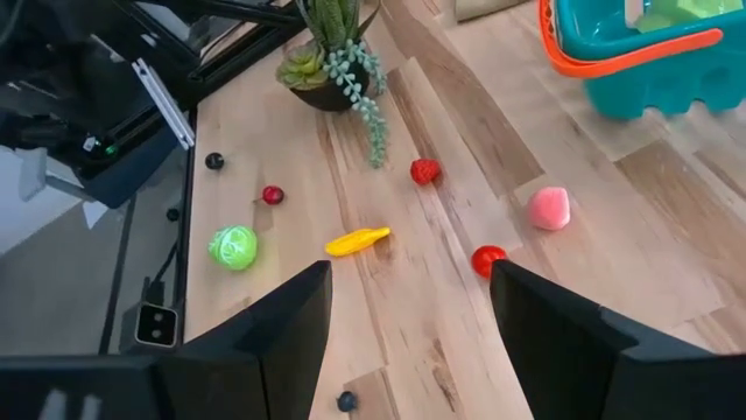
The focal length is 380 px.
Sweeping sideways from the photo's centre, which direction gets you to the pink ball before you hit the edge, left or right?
right
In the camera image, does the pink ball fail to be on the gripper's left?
yes
